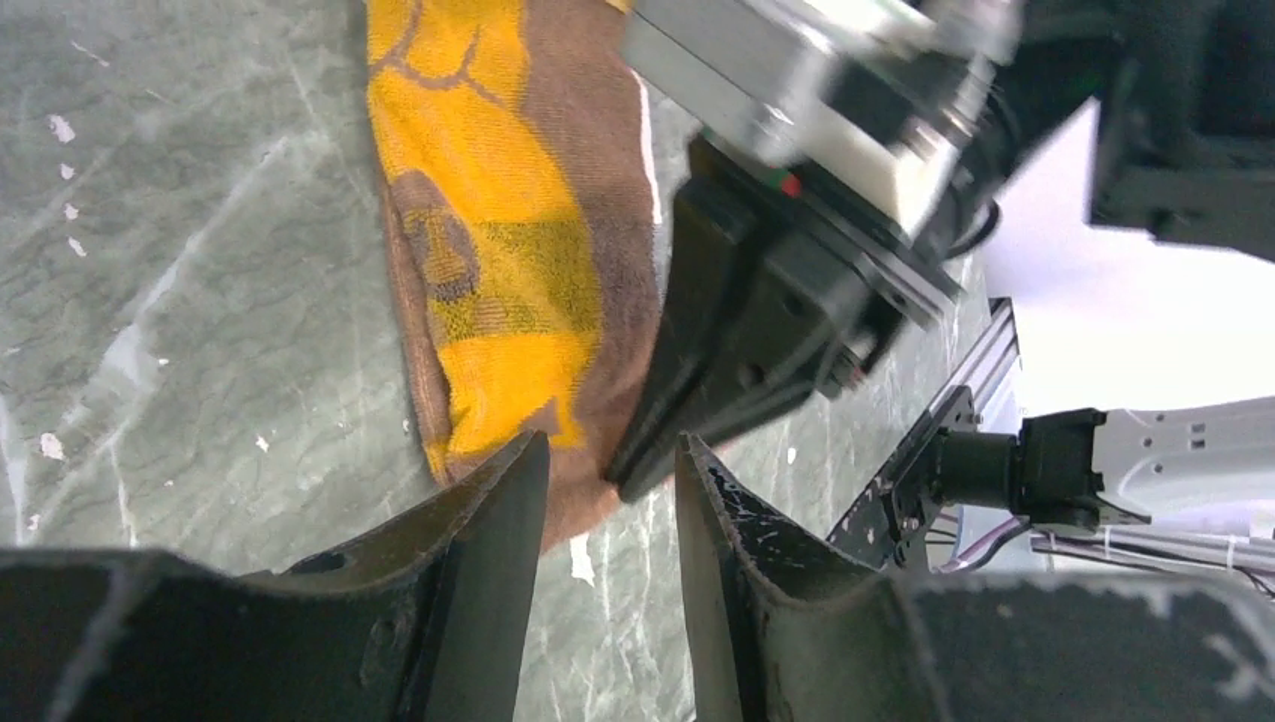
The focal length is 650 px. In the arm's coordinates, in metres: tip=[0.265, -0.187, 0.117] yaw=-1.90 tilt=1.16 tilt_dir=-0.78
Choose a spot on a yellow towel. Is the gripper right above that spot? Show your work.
Yellow towel: pixel (496, 286)
Spot straight below the gripper: (395, 431)
Offset right in the image ≈ 0.026 m
Offset up in the image ≈ 0.052 m
Image right, in the arm's axes = (cos(yaw), sin(yaw)) = (cos(-1.90), sin(-1.90)) = (-0.323, -0.946)
Image up, in the arm's axes = (-sin(yaw), cos(yaw)) = (0.946, -0.323)
Move = offset right × image right + offset up × image up = 0.026 × (-0.323, -0.946) + 0.052 × (0.946, -0.323) = (0.041, -0.041) m
Goal = tip + move = (0.265, -0.187) + (0.041, -0.041) = (0.306, -0.228) m
Length of the move = √(0.041² + (-0.041)²) = 0.058 m
Lined up (within 0.02 m)? 0.058 ≥ 0.02, so no
